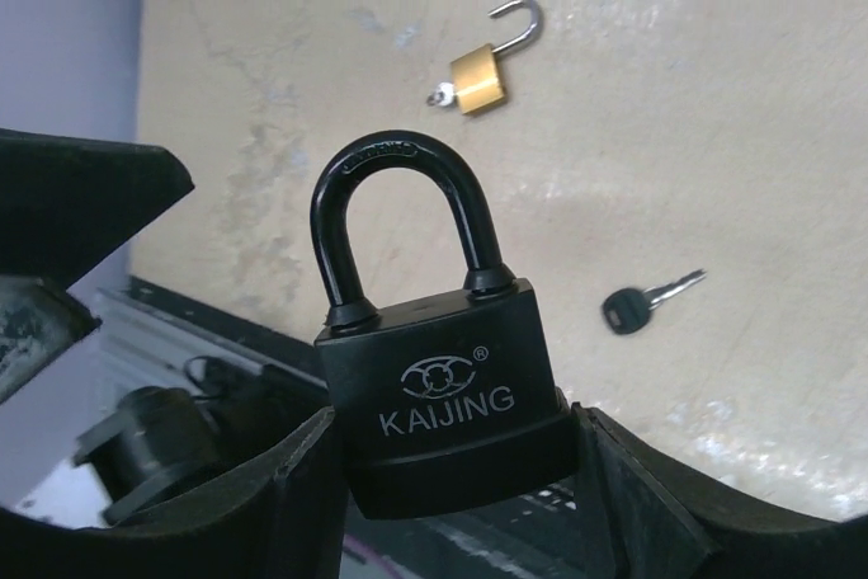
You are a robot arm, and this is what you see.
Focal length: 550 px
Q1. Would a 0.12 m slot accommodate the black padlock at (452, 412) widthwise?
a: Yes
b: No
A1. a: Yes

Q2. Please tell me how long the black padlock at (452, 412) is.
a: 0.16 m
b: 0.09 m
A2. b: 0.09 m

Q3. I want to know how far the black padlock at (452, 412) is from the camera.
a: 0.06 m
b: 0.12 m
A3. b: 0.12 m

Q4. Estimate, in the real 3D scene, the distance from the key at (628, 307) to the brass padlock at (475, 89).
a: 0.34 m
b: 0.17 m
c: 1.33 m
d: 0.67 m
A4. b: 0.17 m

